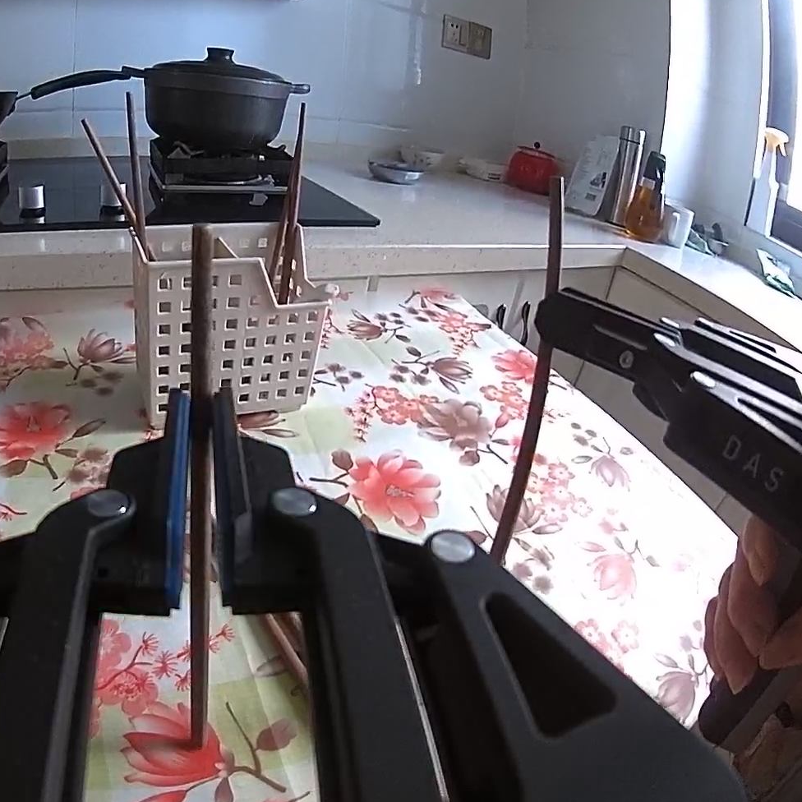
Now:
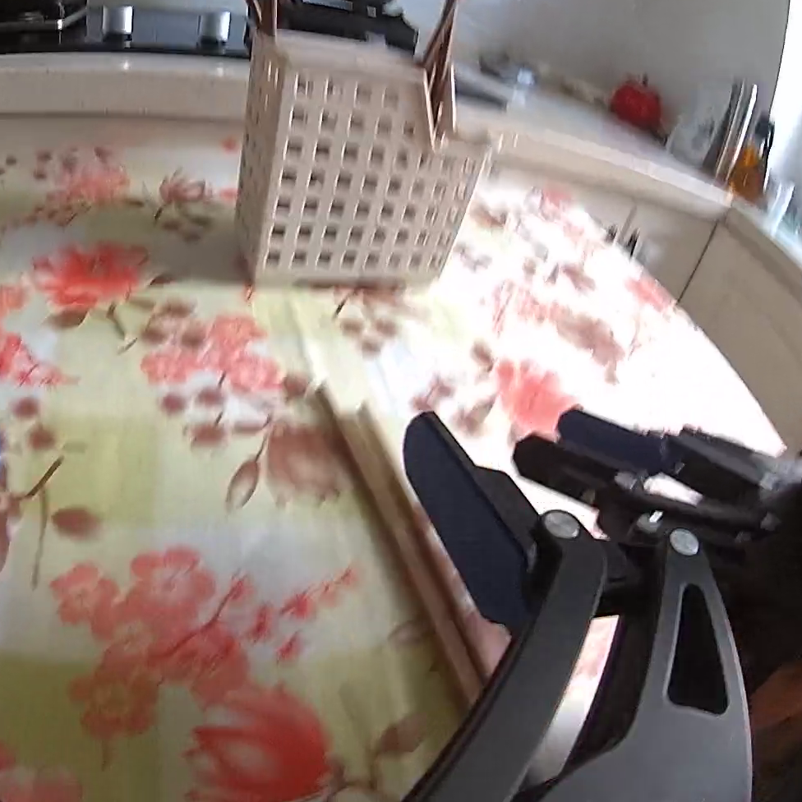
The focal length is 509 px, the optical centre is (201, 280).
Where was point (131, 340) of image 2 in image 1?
[61, 481]
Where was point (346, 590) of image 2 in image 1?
[224, 640]
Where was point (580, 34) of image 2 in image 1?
[471, 114]
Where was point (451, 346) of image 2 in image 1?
[315, 456]
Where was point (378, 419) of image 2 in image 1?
hidden
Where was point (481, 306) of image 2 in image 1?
[347, 415]
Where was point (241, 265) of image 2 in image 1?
[142, 413]
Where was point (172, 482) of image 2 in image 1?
hidden
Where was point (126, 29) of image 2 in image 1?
[39, 205]
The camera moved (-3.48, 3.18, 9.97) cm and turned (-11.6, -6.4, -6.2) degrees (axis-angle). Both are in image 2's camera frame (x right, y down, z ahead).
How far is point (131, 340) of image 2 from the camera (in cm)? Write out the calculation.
Match in image 1: (61, 481)
Lens distortion: too large to triangulate
Estimated depth: about 27.3 cm
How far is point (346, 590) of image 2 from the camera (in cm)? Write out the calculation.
Match in image 1: (224, 640)
Lens distortion: too large to triangulate
Estimated depth: about 16.4 cm
